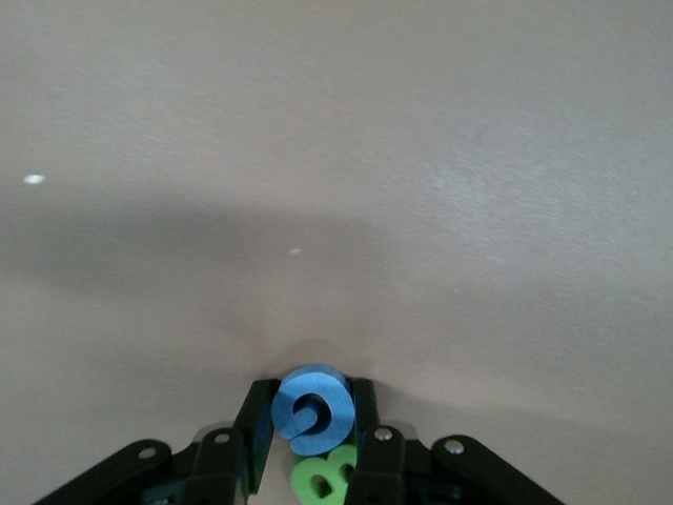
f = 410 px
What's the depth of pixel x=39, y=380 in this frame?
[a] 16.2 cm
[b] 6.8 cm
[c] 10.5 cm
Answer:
[a] 16.2 cm
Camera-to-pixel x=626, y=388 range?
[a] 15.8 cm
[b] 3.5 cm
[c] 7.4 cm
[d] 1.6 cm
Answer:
[a] 15.8 cm
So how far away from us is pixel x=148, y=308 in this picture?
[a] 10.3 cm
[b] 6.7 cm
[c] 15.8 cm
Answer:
[c] 15.8 cm
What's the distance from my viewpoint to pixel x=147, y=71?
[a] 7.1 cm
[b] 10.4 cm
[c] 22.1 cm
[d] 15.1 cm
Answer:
[d] 15.1 cm
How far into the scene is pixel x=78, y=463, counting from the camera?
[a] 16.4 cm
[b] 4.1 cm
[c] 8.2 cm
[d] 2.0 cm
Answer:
[a] 16.4 cm
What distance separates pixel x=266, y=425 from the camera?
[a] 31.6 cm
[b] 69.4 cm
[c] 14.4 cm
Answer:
[c] 14.4 cm
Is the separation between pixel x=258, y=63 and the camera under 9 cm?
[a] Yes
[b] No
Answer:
[b] No
